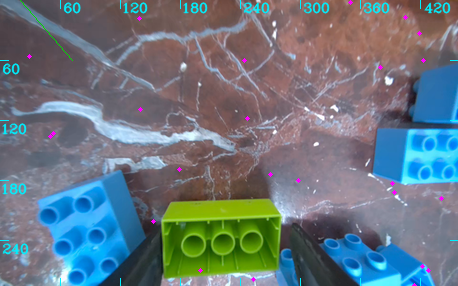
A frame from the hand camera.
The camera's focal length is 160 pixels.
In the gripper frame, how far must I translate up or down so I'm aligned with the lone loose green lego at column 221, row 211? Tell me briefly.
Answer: 1.5 cm up.
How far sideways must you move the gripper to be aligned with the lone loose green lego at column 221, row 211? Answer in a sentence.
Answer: I'd say 0.3 cm left.
